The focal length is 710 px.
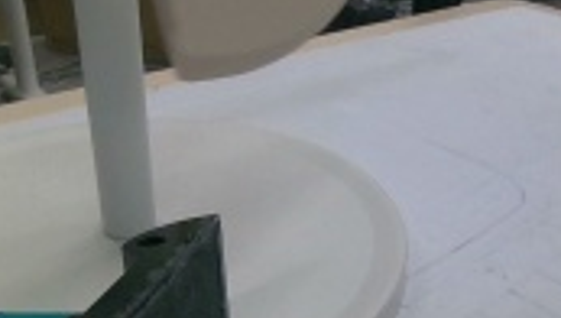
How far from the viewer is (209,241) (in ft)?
0.317

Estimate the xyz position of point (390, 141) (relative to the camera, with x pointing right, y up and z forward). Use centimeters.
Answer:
(6.0, 1.0, 38.0)

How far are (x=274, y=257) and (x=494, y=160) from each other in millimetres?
155

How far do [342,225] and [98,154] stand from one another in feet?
0.303

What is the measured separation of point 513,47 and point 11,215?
0.397 metres

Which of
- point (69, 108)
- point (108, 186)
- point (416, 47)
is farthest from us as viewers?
point (416, 47)

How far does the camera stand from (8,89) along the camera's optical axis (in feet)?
6.994

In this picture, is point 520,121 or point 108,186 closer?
point 108,186

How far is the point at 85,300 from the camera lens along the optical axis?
23.9 cm

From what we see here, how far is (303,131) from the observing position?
1.281 ft

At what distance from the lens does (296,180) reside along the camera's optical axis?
31.5 centimetres

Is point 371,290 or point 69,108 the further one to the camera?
point 69,108

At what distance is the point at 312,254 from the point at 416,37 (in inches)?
13.25

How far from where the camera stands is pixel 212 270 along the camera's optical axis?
9.7 centimetres

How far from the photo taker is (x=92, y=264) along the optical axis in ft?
0.844

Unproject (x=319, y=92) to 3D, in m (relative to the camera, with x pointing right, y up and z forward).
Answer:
(0.026, 0.041, 0.444)

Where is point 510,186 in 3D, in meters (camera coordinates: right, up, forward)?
(0.113, -0.013, 0.334)

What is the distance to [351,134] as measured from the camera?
388mm

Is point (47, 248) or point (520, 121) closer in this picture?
point (47, 248)

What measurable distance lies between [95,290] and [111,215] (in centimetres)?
3.4

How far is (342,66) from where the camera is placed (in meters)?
0.491

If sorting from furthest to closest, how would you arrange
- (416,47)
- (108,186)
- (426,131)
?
(416,47), (426,131), (108,186)

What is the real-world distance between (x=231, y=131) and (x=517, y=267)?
15.7 centimetres
